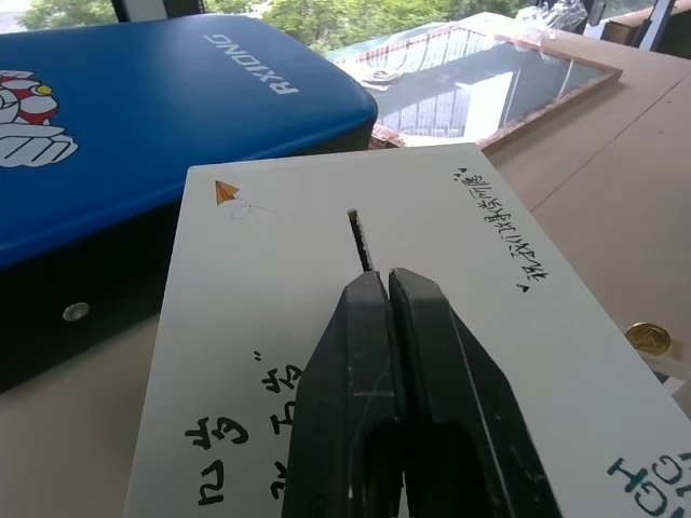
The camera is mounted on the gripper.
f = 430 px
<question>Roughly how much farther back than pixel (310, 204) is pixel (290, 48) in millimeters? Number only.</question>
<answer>193</answer>
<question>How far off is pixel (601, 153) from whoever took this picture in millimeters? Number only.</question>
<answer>439</answer>
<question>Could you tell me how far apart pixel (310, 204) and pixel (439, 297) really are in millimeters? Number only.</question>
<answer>73</answer>
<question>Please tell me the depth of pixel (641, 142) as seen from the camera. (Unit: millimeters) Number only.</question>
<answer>456</answer>
